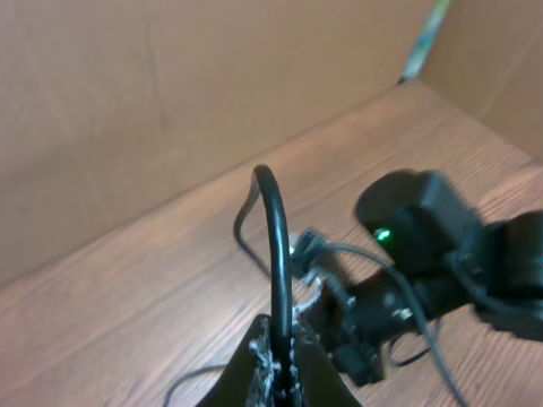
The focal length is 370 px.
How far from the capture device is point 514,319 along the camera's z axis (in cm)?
23.8

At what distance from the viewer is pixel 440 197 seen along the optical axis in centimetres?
25.2

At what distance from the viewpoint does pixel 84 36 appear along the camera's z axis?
43.2 centimetres

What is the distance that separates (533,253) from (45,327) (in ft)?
2.09

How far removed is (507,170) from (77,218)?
90.7 cm

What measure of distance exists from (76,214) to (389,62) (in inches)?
30.46

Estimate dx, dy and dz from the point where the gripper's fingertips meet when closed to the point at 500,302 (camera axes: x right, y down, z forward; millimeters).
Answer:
(152, 33, 145)

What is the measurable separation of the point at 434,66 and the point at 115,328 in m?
0.98

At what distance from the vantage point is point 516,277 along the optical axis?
22.9 cm

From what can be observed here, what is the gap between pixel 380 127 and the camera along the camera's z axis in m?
0.90

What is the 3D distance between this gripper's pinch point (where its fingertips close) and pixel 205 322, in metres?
0.53

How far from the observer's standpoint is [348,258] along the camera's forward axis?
674 millimetres

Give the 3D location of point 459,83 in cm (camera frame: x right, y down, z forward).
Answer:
(49.5, -31.7, 94.0)

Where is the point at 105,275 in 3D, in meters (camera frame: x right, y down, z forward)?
(-0.277, 0.121, 0.627)

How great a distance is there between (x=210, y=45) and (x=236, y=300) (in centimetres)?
40.2

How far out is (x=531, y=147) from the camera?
864 mm

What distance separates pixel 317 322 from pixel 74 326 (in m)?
0.43

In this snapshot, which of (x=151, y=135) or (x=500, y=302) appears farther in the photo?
(x=151, y=135)

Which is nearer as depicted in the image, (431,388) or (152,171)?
(431,388)

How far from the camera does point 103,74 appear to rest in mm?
477

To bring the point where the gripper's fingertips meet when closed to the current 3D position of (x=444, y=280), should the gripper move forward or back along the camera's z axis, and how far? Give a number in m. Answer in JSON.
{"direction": "forward", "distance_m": 0.181}

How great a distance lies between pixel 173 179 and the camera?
0.69 metres

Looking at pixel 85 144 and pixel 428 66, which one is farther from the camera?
pixel 428 66

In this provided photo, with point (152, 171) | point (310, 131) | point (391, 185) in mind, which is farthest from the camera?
point (310, 131)

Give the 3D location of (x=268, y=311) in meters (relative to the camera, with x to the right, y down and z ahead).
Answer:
(-0.004, 0.178, 0.605)

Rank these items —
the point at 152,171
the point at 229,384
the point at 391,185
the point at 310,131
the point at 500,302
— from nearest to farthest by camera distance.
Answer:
the point at 229,384 → the point at 500,302 → the point at 391,185 → the point at 152,171 → the point at 310,131

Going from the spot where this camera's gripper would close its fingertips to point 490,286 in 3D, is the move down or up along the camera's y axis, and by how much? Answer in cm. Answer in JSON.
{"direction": "down", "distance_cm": 2.5}
